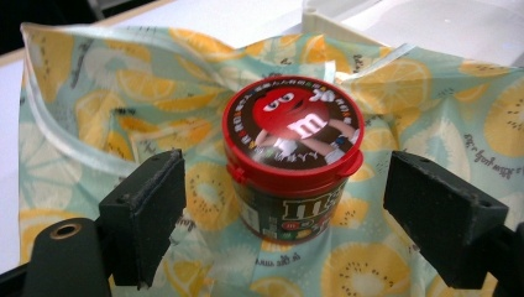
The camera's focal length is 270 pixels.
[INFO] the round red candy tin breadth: 5.7 centimeters.
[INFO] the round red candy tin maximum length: 8.9 centimeters.
